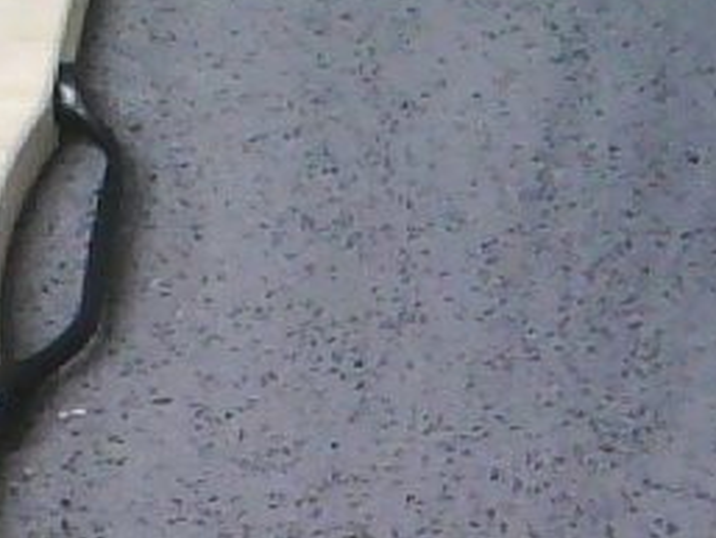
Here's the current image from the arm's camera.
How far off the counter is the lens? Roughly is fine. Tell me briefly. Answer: It's 258 mm up.
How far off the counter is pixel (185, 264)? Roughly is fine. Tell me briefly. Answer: Its height is 0 mm.
